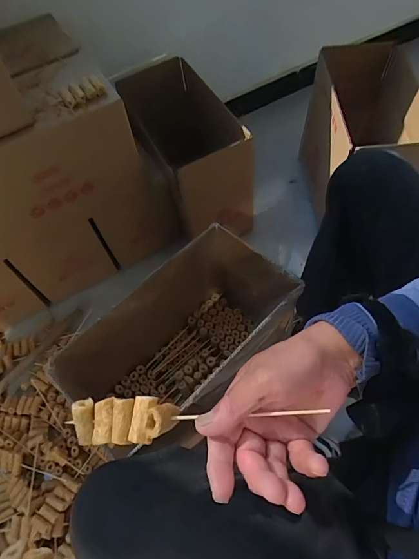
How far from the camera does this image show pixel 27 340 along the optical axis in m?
0.895

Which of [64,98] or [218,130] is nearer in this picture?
[64,98]

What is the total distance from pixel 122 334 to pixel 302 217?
2.111 feet

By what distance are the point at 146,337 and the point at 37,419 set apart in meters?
0.308

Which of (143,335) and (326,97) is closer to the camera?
(143,335)

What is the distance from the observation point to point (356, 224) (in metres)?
0.561

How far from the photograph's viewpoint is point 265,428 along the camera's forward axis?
282mm

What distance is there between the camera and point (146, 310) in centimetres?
67.3

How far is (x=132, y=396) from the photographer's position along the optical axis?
2.434 ft

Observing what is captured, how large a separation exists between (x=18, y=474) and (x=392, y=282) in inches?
31.34

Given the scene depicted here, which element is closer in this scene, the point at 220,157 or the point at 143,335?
the point at 143,335

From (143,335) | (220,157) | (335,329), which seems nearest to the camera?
(335,329)

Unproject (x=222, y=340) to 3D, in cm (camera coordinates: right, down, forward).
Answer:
(2.8, 13.4, 79.5)

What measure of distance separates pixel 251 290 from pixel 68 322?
47.3 cm

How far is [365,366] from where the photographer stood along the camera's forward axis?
0.285m

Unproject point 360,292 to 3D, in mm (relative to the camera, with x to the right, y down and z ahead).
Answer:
(264, 23, 629)

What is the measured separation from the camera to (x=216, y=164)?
2.742ft

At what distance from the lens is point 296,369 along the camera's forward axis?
0.270 metres

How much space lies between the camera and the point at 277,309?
0.571 metres

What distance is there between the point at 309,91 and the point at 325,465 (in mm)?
1359

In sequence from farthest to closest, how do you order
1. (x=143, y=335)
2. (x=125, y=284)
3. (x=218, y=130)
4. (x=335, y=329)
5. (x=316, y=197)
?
(x=316, y=197) > (x=125, y=284) > (x=218, y=130) > (x=143, y=335) > (x=335, y=329)

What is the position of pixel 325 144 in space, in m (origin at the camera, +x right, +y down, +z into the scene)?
(0.332, -0.384, 1.031)

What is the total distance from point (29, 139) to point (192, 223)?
0.468 meters
